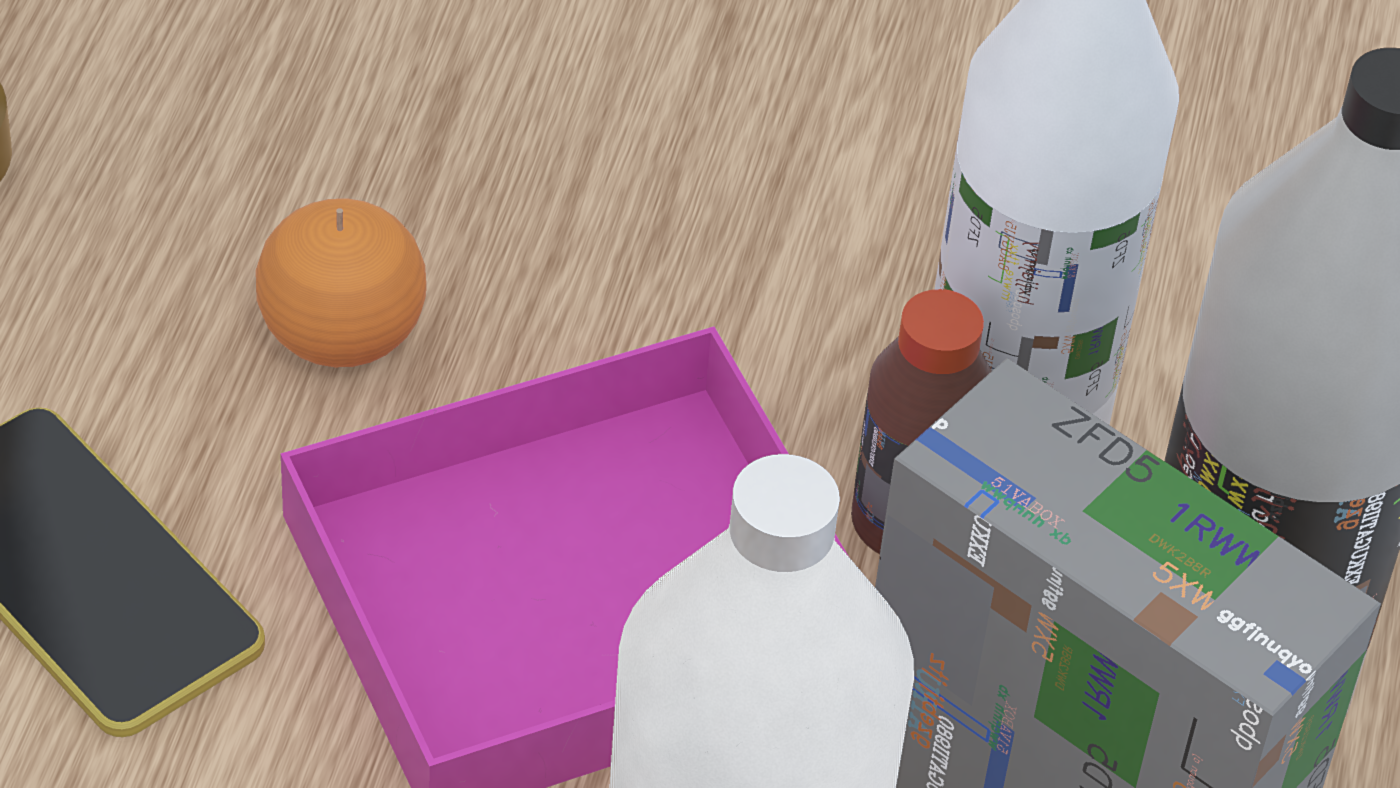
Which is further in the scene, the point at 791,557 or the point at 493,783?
the point at 493,783

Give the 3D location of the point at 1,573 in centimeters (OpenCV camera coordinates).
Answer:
(-26.0, 6.7, 141.9)

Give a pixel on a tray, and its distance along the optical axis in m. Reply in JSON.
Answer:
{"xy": [519, 550], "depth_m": 1.447}

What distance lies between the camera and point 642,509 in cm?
146.3

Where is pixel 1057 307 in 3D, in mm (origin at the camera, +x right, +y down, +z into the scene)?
(131, -32, 1400)

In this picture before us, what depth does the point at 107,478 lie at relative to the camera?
145.2cm

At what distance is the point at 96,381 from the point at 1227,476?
0.461 m

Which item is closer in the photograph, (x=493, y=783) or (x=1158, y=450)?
(x=493, y=783)

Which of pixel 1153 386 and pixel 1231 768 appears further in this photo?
pixel 1153 386

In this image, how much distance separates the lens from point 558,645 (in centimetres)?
141.9

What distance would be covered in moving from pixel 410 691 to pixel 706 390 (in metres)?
0.186

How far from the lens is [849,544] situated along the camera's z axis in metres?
1.462

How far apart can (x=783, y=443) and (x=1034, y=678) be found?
0.905 feet

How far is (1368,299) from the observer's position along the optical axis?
48.11 inches

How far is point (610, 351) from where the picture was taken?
1.519 metres

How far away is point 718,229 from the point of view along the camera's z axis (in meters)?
1.566

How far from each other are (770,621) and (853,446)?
0.414 m

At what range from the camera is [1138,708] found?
1208mm
